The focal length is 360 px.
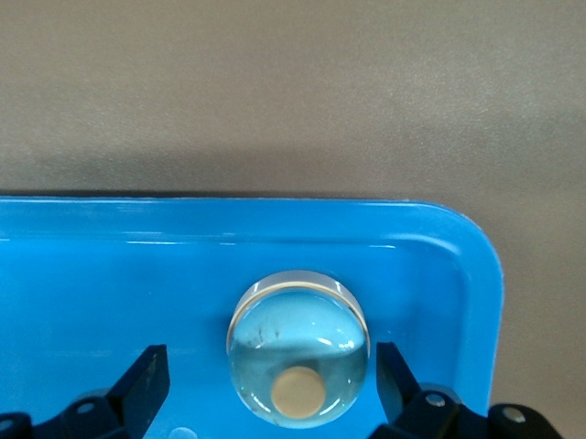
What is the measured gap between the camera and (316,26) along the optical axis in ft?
0.466

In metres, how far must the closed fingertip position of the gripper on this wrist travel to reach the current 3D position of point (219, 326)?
0.028

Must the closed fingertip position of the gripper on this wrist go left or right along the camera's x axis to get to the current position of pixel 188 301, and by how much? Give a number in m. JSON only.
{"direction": "left", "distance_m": 0.040}

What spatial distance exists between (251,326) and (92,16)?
0.467 feet

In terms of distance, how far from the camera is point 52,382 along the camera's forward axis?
0.585ft

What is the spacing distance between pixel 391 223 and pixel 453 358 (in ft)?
0.203

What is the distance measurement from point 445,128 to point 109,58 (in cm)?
14.4

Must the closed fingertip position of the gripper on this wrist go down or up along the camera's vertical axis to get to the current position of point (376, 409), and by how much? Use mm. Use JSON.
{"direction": "down", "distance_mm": 34}

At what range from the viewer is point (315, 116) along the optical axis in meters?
0.149

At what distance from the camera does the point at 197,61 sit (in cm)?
14.7

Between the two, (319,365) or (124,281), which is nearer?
(319,365)

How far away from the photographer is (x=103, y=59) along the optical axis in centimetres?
14.8

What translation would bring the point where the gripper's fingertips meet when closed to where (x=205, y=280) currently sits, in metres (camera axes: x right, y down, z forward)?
(-0.031, -0.032, 0.001)

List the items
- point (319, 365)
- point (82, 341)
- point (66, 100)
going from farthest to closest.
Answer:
point (82, 341), point (66, 100), point (319, 365)

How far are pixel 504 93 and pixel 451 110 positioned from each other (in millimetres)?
22

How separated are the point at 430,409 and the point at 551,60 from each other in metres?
0.141

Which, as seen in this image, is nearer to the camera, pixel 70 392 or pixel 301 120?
pixel 301 120

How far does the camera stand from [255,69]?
0.146 meters

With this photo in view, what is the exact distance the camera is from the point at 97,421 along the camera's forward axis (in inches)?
3.83

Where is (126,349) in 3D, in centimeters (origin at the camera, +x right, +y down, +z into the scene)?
(-8.3, 6.4, 17.3)

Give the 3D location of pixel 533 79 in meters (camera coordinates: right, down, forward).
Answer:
(0.097, -0.058, 0.143)

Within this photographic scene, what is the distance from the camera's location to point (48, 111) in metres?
0.153

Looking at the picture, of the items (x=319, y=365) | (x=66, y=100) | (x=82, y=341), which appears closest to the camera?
(x=319, y=365)

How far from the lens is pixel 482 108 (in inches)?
5.75

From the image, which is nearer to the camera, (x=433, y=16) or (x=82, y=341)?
(x=433, y=16)

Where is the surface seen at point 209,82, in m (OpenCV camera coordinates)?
(-0.036, -0.058, 0.148)

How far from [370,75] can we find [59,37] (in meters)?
0.130
